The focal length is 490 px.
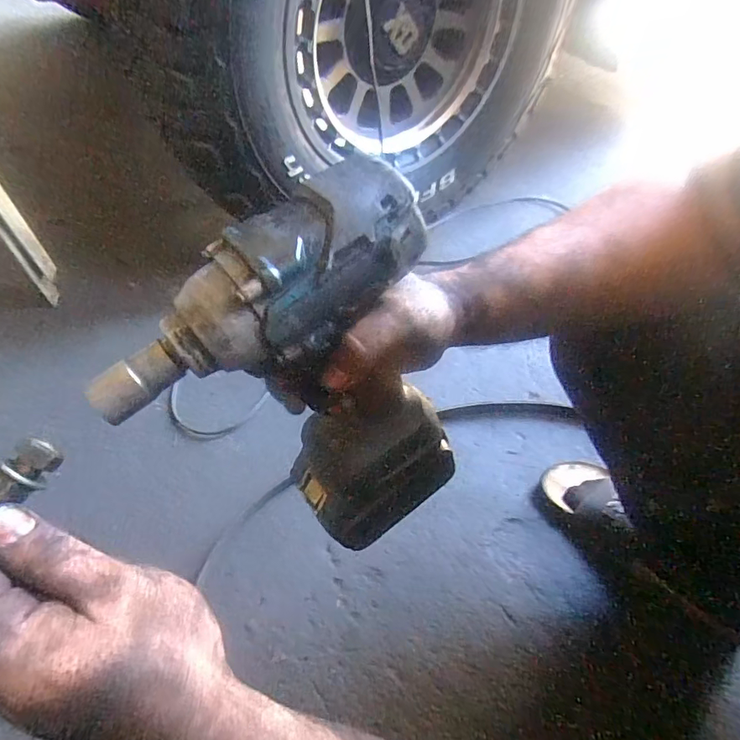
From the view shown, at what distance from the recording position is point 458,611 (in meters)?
0.611

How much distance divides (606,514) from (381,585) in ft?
1.035

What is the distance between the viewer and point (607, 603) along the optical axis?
24.60 inches

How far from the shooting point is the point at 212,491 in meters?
0.672

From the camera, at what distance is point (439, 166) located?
3.340ft

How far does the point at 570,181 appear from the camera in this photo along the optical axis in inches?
56.95

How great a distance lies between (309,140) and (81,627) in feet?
2.563

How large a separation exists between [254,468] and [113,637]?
51.9cm

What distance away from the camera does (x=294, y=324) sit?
0.225 metres

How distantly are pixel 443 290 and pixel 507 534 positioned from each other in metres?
0.491

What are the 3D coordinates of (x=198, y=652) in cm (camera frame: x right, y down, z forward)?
(-6.9, 11.3, 19.6)

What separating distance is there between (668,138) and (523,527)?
1.433m

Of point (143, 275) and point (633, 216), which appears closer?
point (633, 216)

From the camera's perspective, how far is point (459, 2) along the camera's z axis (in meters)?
0.836

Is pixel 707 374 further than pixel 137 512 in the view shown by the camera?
No

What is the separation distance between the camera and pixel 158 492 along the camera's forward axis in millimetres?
653

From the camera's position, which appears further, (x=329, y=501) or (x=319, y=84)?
(x=319, y=84)

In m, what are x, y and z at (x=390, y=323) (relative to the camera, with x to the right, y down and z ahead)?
(0.011, -0.024, 0.256)

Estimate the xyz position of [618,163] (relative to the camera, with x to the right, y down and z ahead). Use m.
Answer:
(0.761, -0.632, 1.500)

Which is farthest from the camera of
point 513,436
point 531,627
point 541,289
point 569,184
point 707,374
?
point 569,184

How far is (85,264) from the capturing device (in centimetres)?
89.1

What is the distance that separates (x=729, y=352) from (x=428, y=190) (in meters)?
0.748

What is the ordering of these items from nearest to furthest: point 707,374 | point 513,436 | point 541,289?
point 541,289, point 707,374, point 513,436
